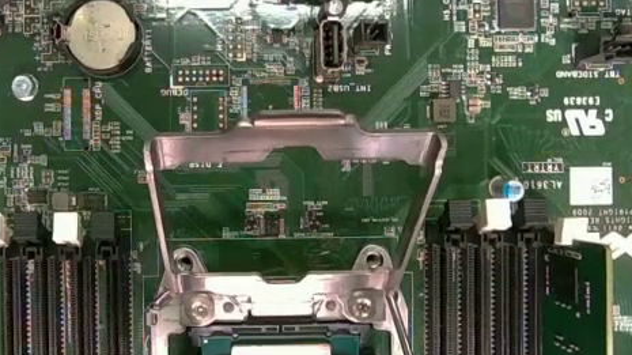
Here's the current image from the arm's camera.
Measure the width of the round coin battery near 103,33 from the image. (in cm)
About 2.3 cm
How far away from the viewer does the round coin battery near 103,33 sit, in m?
About 0.153 m
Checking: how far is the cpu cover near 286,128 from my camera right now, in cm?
About 10.8 cm
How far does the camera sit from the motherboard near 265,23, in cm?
About 15.9 cm
